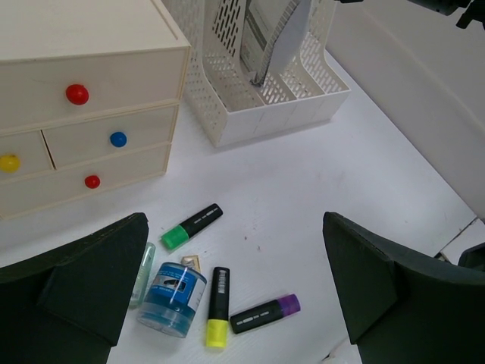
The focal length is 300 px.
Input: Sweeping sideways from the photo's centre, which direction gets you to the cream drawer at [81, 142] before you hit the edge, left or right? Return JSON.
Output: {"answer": "left"}
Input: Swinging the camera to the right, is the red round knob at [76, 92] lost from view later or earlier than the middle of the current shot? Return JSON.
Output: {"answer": "earlier"}
